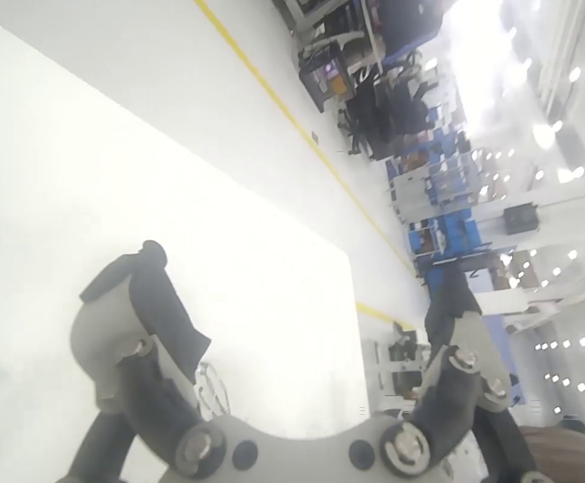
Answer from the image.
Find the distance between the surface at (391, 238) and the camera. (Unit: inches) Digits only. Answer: 185.4
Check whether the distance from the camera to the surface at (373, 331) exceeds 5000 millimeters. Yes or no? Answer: no
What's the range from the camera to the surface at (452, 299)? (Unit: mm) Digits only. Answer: 100
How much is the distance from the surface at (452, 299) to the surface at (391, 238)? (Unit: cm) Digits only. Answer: 491.8
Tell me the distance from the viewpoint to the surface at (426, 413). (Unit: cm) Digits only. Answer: 6.5
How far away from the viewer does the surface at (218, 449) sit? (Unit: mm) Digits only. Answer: 56
